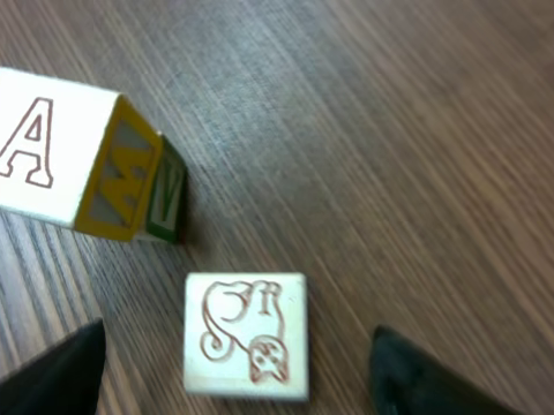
Operator: Could you estimate how far the spot at pixel 433,213 is from the camera? Reply in plain English.
Robot: In this image, the depth of the spot at pixel 433,213 is roughly 129 mm.
Operator: depth of the spot at pixel 224,223
Reply in plain English.
Robot: The spot at pixel 224,223 sits 129 mm from the camera.
Operator: So how far away from us is the spot at pixel 433,158 in this picture? Reply in plain English.
Robot: From the viewpoint of this photo, the spot at pixel 433,158 is 133 mm away.
